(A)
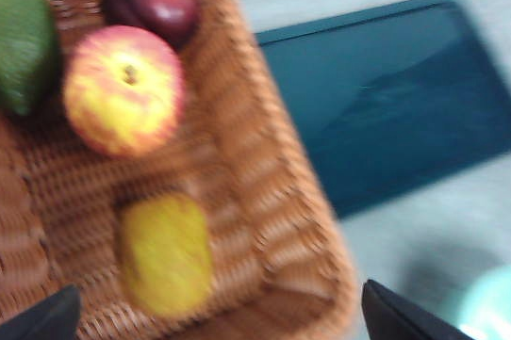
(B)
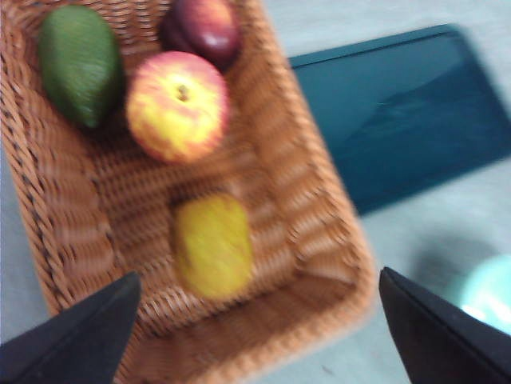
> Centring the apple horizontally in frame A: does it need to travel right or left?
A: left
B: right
B
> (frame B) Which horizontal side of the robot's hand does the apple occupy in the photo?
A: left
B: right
A
